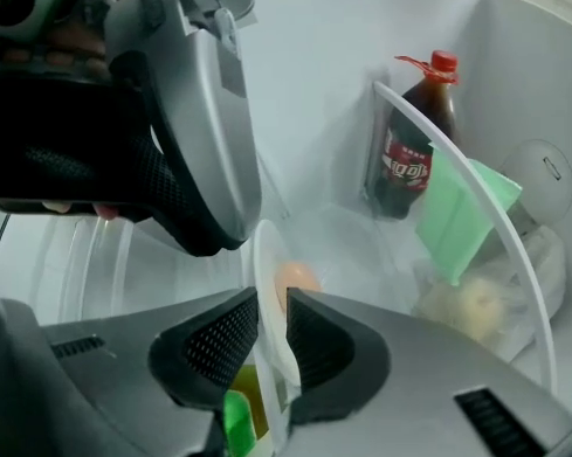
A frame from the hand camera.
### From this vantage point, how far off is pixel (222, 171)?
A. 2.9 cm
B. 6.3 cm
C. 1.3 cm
B. 6.3 cm

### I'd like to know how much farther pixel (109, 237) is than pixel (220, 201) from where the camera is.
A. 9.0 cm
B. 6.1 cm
A. 9.0 cm

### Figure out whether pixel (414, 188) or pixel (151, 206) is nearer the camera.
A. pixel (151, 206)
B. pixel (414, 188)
A. pixel (151, 206)

